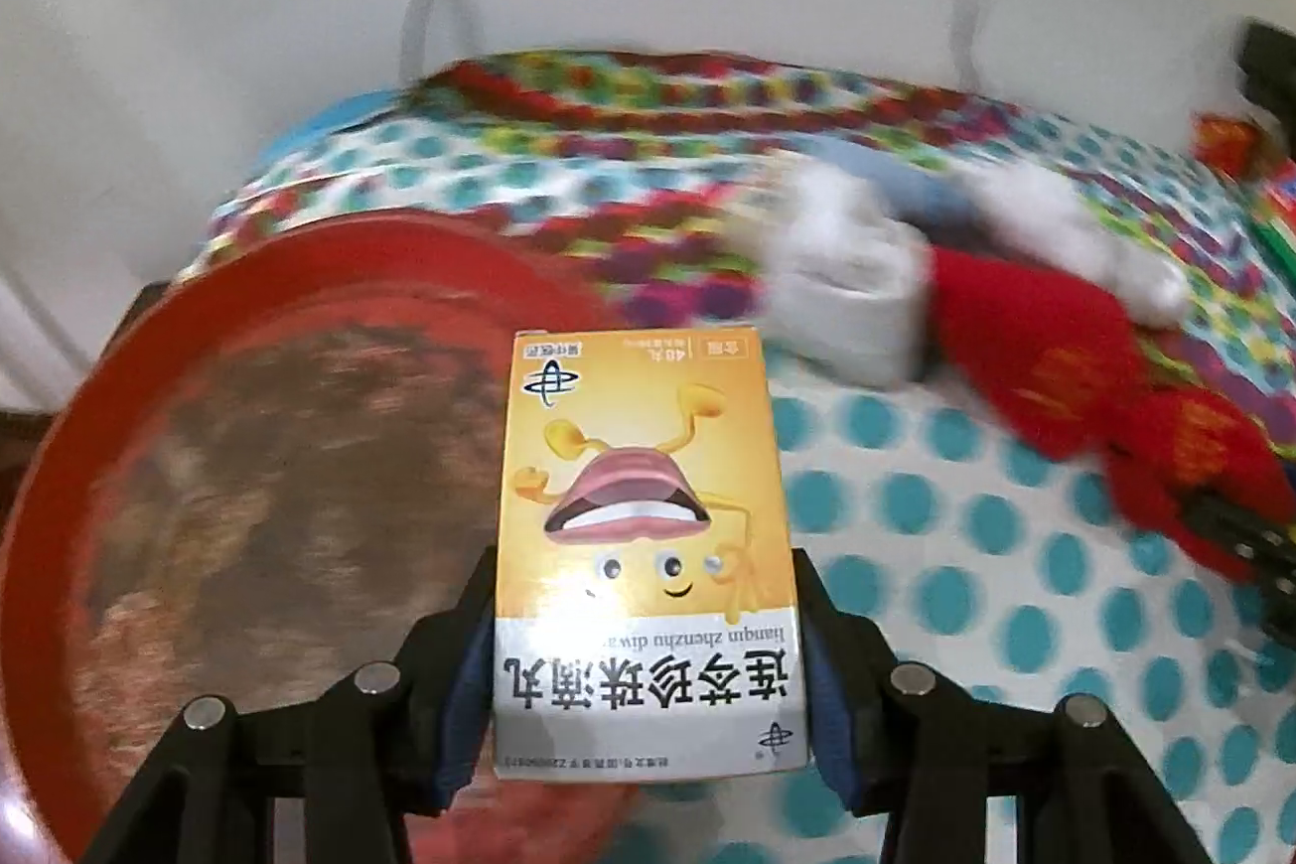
Prompt: I'd like to know the width of the glossy yellow cardboard box.
Response: 50 millimeters

Prompt: which is deeper the round red tray or the glossy yellow cardboard box
Response: The round red tray

